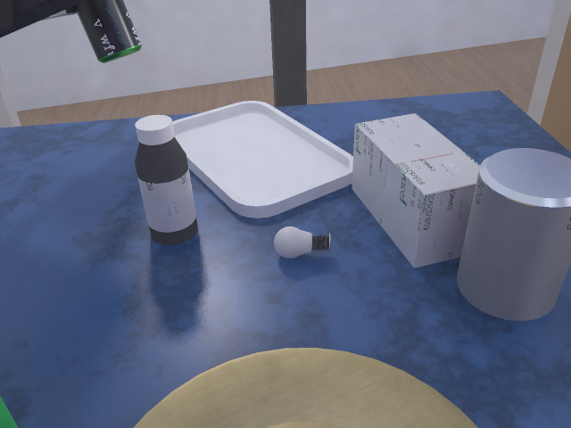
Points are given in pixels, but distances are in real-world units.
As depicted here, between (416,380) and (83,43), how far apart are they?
3.060 metres

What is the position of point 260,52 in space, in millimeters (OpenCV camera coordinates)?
(-157, -997, 3267)

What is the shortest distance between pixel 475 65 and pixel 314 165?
3.182 metres

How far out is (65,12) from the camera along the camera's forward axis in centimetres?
58.5

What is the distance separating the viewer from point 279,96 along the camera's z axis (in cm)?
177.6

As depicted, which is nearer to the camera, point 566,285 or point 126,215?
point 566,285

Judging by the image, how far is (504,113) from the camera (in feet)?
2.244

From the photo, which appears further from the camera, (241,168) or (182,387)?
(241,168)

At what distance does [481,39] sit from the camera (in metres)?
3.677

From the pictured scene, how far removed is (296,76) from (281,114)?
112.0 centimetres

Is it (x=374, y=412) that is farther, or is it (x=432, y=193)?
(x=432, y=193)

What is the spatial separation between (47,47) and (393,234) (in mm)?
2957

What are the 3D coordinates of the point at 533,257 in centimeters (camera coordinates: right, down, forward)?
(16.6, 2.9, 35.5)

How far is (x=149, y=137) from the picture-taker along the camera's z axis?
1.404 ft

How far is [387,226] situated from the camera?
0.481 meters

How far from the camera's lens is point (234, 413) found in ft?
1.081

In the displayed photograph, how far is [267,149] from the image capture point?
2.034 feet
